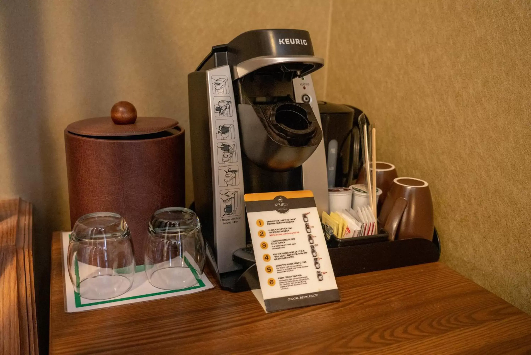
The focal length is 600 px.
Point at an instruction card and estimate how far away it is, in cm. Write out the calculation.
Position in the image: (290, 250)
Edges: (273, 193), (307, 305)
Apparent size = √((307 - 273)² + (305 - 193)²) = 117 px
Real size ≈ 13.0 cm
Distance = focal length × real size / apparent size = 600 × 13.0 / 117 = 66.7 cm
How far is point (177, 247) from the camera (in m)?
0.680
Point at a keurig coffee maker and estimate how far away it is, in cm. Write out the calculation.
Position in the image: (254, 135)
Edges: (224, 287), (273, 29)
Apparent size = √((273 - 224)² + (287 - 29)²) = 263 px
Real size ≈ 29.6 cm
Distance = focal length × real size / apparent size = 600 × 29.6 / 263 = 67.5 cm
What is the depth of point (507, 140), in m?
0.711
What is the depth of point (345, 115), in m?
0.797
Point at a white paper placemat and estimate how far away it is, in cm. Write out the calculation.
Position in the image: (127, 297)
Edges: (64, 283), (213, 287)
Apparent size = √((213 - 64)² + (287 - 283)²) = 149 px
Real size ≈ 16.4 cm
Distance = focal length × real size / apparent size = 600 × 16.4 / 149 = 66.0 cm
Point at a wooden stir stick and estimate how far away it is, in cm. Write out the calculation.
Position in the image: (374, 174)
Edges: (373, 127), (376, 222)
Apparent size = √((376 - 373)² + (222 - 127)²) = 95 px
Real size ≈ 11.7 cm
Distance = focal length × real size / apparent size = 600 × 11.7 / 95 = 73.9 cm
